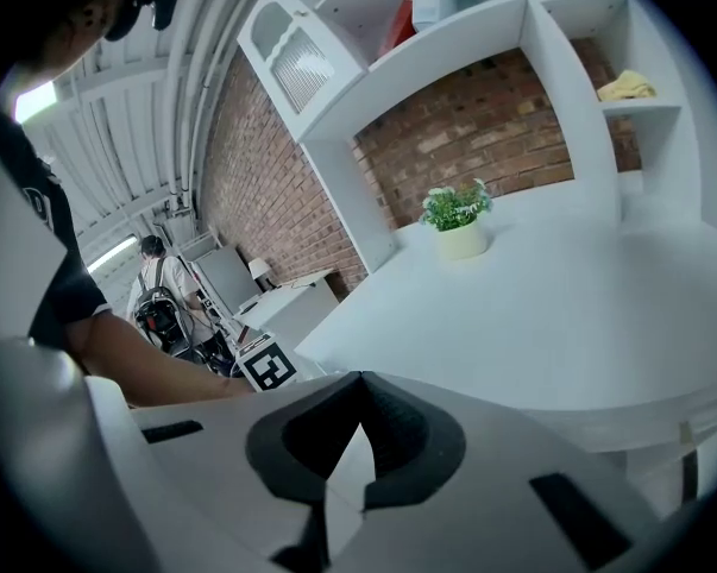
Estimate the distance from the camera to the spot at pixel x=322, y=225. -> Approximately 42.6 inches
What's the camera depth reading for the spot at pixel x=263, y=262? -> Approximately 69.0 inches
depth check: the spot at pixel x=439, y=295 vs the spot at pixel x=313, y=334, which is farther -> The spot at pixel x=313, y=334
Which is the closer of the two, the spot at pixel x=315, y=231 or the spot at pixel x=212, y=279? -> The spot at pixel x=315, y=231
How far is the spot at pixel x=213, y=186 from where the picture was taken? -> Approximately 67.3 inches
